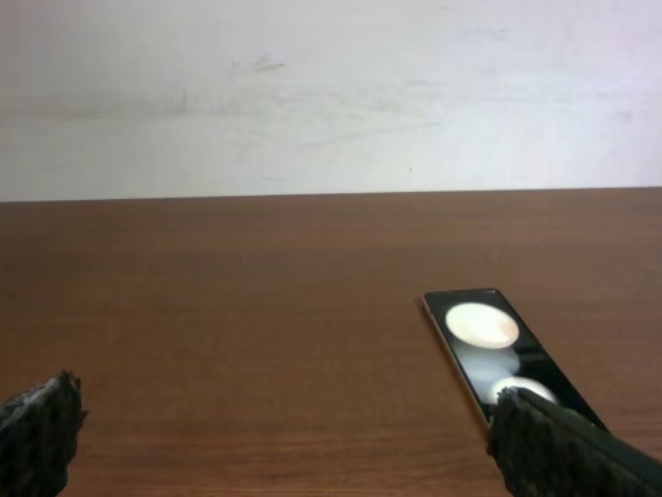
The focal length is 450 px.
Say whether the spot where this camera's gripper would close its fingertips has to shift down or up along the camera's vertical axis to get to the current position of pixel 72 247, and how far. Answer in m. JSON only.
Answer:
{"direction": "up", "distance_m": 0.035}

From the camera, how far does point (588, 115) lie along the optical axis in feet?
1.949

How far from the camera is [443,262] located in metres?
0.471

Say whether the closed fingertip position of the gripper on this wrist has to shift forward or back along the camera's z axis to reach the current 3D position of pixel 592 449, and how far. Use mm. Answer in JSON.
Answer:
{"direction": "back", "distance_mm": 21}

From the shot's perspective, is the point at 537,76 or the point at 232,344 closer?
the point at 232,344

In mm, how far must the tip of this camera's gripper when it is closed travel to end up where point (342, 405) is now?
228

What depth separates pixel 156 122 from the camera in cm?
57.1

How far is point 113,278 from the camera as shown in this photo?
0.446 meters

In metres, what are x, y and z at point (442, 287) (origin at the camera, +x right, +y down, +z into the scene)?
(0.104, 0.037, 0.434)

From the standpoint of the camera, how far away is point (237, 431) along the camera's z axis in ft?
0.952

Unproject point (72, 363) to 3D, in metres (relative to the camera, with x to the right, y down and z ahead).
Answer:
(-0.206, 0.092, 0.340)

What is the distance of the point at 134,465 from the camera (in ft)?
0.870

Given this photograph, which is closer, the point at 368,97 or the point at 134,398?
the point at 134,398

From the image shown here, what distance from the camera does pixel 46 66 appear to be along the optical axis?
529 mm

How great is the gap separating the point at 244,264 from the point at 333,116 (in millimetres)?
237

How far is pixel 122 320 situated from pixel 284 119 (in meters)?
0.327

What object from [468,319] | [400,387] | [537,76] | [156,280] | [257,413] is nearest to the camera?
[257,413]

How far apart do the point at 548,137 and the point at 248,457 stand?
545mm

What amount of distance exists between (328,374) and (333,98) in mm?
368

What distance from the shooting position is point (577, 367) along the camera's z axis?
1.129 feet

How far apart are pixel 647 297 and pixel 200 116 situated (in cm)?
52.3

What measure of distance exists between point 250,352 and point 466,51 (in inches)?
17.28

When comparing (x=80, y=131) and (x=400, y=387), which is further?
(x=80, y=131)

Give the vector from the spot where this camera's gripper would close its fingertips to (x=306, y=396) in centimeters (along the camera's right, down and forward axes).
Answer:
(-0.9, 7.1, 22.1)

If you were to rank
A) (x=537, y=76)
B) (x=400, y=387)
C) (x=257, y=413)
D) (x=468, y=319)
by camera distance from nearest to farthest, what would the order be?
(x=257, y=413), (x=400, y=387), (x=468, y=319), (x=537, y=76)

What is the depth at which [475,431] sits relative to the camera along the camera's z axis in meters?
0.294

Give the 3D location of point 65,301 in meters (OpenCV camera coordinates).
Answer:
(-0.255, 0.051, 0.410)
